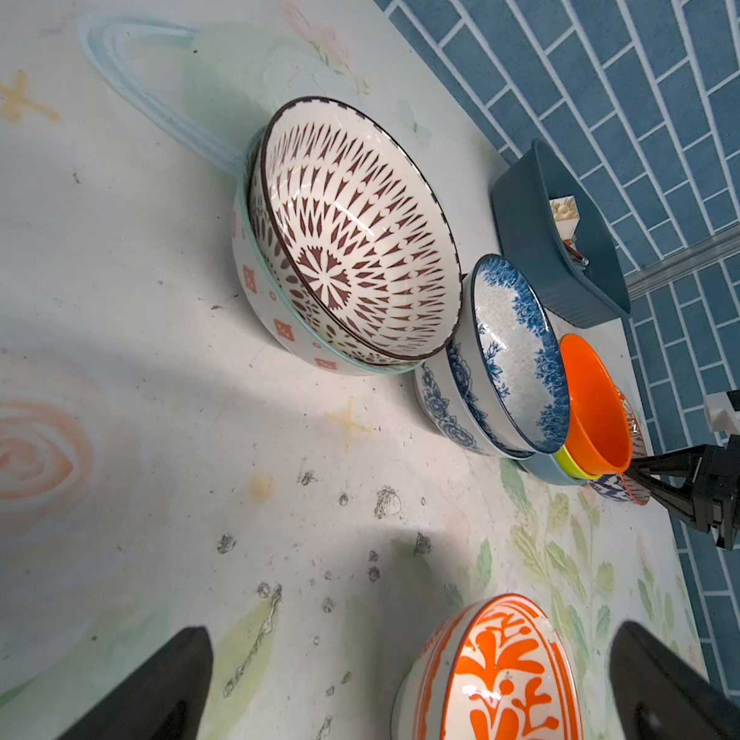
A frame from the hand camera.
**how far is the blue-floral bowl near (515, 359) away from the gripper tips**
Around 24.3 centimetres

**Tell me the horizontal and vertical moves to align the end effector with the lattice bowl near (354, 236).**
Left by 3.0 centimetres / up by 5.8 centimetres

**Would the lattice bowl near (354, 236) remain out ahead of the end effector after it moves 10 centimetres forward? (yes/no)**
Yes

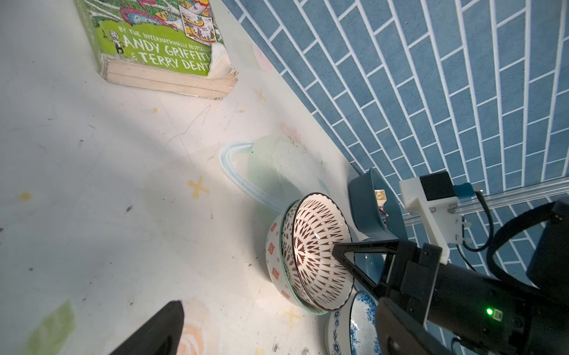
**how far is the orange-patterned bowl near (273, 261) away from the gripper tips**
Around 10.3 centimetres

